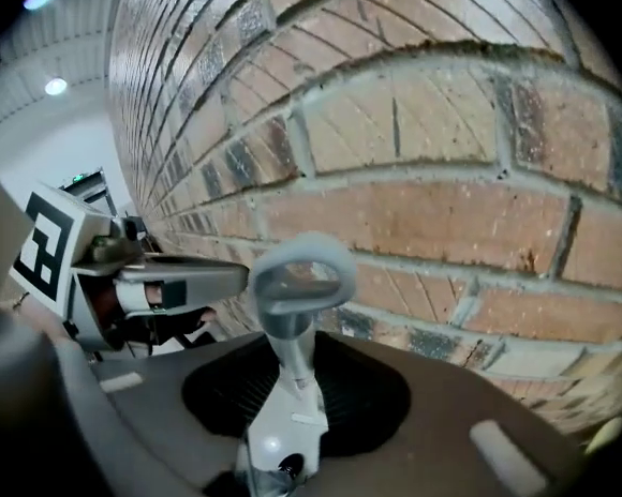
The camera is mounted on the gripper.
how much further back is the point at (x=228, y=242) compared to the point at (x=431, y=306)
14 centimeters
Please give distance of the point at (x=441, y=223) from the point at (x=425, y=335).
11 centimeters
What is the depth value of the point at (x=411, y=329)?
13 centimeters
